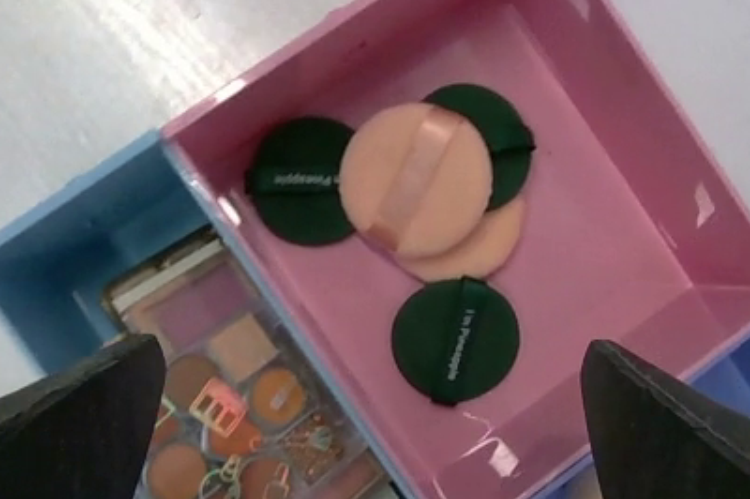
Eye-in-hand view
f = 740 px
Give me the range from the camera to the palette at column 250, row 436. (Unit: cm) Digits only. 24.2
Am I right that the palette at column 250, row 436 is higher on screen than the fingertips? no
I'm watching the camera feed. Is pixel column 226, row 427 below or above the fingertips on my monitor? below
